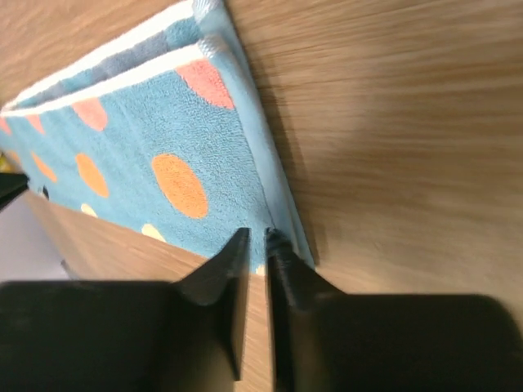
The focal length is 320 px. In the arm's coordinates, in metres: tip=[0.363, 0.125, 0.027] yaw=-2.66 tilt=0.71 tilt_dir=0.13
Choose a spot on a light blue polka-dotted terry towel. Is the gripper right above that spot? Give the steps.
Light blue polka-dotted terry towel: at (145, 138)
Where the gripper would land: (269, 223)
Gap right in the picture ≈ -0.090 m
Gap up in the picture ≈ 0.018 m
Picture right, in the arm's axes = (cos(yaw), sin(yaw)) = (cos(-2.66), sin(-2.66)) = (-0.886, -0.463)
Picture up, in the arm's axes = (-sin(yaw), cos(yaw)) = (0.463, -0.886)
Move = gap right × picture right + gap up × picture up = -0.090 × (-0.886, -0.463) + 0.018 × (0.463, -0.886) = (0.088, 0.026) m
Goal = tip + move = (0.363, 0.125) + (0.088, 0.026) = (0.451, 0.151) m
Length of the move = √(0.088² + 0.026²) = 0.092 m
Lined up (within 0.02 m)? 0.092 ≥ 0.02, so no
